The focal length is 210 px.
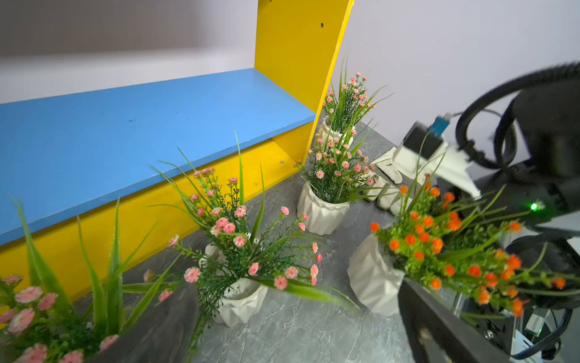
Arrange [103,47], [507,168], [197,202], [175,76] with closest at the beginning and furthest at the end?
[507,168] < [197,202] < [103,47] < [175,76]

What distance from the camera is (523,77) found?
143 millimetres

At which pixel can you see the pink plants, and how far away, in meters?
(239, 251), 0.210 meters

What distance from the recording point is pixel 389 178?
0.529 meters

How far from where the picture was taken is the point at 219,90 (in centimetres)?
37.9

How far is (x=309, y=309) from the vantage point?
314mm

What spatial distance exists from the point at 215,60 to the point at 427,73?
0.605m

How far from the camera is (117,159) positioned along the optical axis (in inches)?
9.54

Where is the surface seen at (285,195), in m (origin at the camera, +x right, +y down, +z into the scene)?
(-0.010, 0.028, 0.441)

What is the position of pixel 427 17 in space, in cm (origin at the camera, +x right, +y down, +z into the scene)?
(36.4, -40.7, 53.4)

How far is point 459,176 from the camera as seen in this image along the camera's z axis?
212 millimetres

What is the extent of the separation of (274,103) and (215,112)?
11.1 cm

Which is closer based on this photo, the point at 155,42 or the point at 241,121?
the point at 241,121

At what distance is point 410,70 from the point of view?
23.86 inches

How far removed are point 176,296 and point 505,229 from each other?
25.7cm

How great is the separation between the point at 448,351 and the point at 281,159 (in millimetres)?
439

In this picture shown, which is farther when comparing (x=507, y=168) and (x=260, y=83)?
(x=260, y=83)

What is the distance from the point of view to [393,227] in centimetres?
22.1
